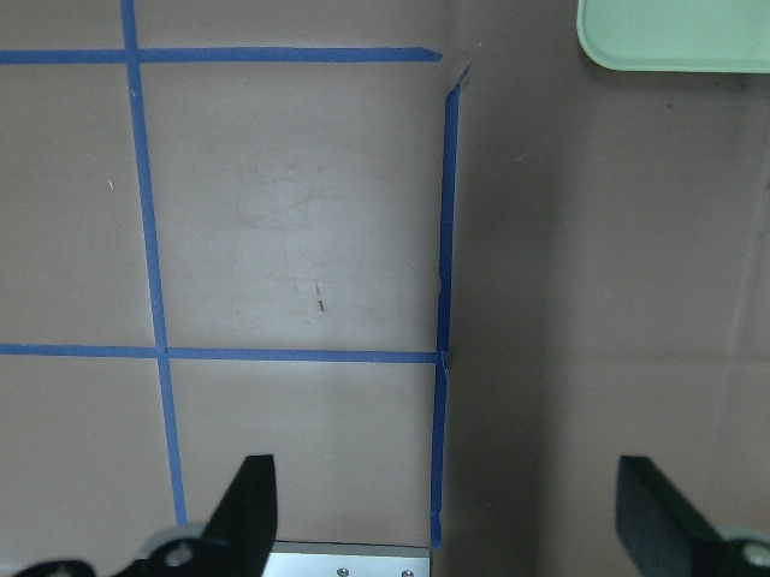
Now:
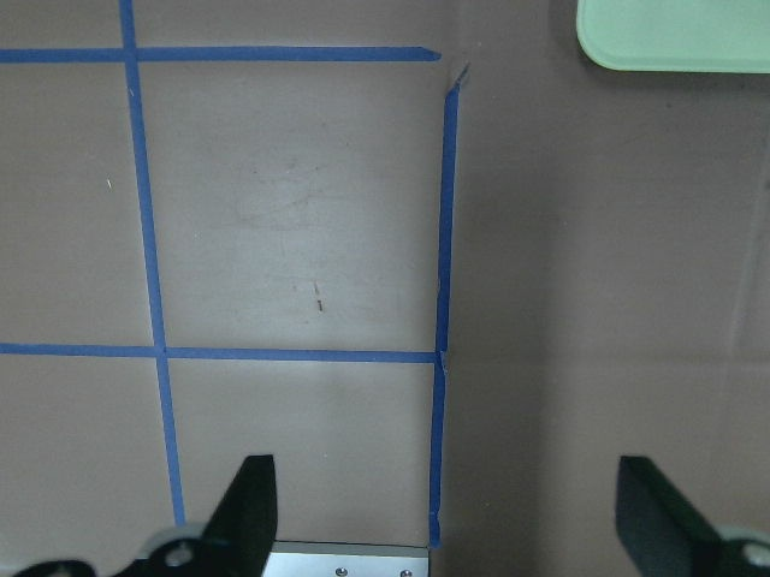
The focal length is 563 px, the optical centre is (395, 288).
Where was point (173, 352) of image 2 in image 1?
[174, 353]
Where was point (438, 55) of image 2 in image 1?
[439, 56]
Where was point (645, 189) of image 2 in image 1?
[646, 189]
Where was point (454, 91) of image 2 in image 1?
[454, 92]
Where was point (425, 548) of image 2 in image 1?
[426, 548]
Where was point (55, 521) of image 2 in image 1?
[57, 521]
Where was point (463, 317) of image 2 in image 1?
[464, 318]
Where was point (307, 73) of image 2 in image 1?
[308, 74]
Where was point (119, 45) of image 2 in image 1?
[121, 46]
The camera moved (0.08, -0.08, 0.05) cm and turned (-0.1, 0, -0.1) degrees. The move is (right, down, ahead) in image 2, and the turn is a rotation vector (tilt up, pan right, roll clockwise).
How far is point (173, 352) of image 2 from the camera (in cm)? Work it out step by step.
Match in image 1: (174, 353)
Lens distortion: small
With the camera's turn undone = (174, 353) rotated by (0.1, 0, 0.1) degrees = (174, 352)
Disparity in x = 174 − 173 = 1 px, too small to triangulate
Depth by eye ≈ 48.7 cm
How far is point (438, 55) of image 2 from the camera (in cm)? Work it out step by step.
Match in image 1: (439, 56)
Lens distortion: small
With the camera's turn undone = (439, 56) rotated by (0.1, 0, 0.1) degrees = (439, 55)
Disparity in x = 439 − 438 = 1 px, too small to triangulate
Depth by eye ≈ 41.3 cm
